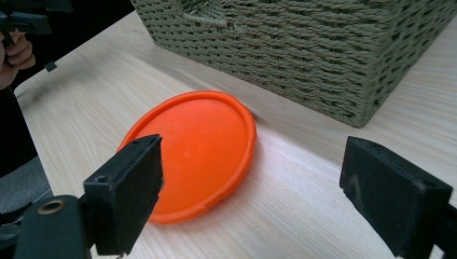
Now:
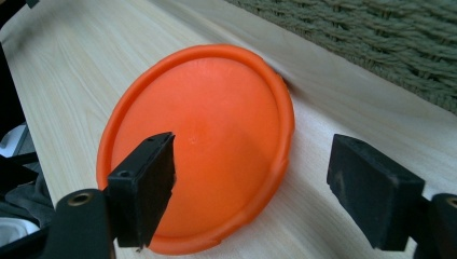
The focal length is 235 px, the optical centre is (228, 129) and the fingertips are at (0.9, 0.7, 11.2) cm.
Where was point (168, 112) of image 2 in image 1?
[168, 136]
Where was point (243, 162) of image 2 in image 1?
[222, 163]
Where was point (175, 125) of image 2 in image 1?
[172, 145]
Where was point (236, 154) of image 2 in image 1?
[218, 160]
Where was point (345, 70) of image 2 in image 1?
[289, 105]
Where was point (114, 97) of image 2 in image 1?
[122, 131]
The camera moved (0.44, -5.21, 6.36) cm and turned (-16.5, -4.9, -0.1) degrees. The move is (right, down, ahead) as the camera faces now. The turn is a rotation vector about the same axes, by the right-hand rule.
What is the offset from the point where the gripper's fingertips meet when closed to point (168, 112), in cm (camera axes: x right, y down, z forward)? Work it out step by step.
In image 1: (168, 136)
Lens distortion: small
Without the rotation = (168, 136) rotated by (16.5, 4.9, 0.1) degrees = (188, 67)
Parallax in y = 67 - 112 = -45 px
Pixels from centre = 67 - 129 = -62 px
Depth = (focal length * move down - pixels from centre * move ahead) / parallax = (235 * (-5.21) - (-62) * 6.36) / (-45) = (-1224.35 - (-394.32)) / (-45) = -830.03 / (-45) = 18.4 cm
Right of the camera = (x - centre x) * depth / focal length = (168 - 228) * 18.4 / 235 = -4.7 cm
Down from the camera = (y - centre y) * depth / focal length = (112 - 129) * 18.4 / 235 = -1.3 cm
From the fingertips = (right, down, depth) - fingertips = (-4.7, -1.3, 18.4) - (0.9, 0.7, 11.2) = (-5.6, -2.0, 7.2) cm
Between the fingers? no
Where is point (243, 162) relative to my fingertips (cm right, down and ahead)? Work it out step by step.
In image 1: (222, 163)
Lens distortion: small
Without the rotation = (222, 163) rotated by (16.5, 4.9, 0.1) degrees = (242, 95)
Parallax in y = 95 - 162 = -67 px
Pixels from centre = 95 - 129 = -34 px
Depth = (focal length * move down - pixels from centre * move ahead) / parallax = (235 * (-5.21) - (-34) * 6.36) / (-67) = (-1224.35 - (-216.24)) / (-67) = -1008.11 / (-67) = 15.0 cm
Right of the camera = (x - centre x) * depth / focal length = (243 - 228) * 15.0 / 235 = 1.0 cm
Down from the camera = (y - centre y) * depth / focal length = (162 - 129) * 15.0 / 235 = 2.1 cm
From the fingertips = (right, down, depth) - fingertips = (1.0, 2.1, 15.0) - (0.9, 0.7, 11.2) = (0.1, 1.4, 3.8) cm
Between the fingers? no
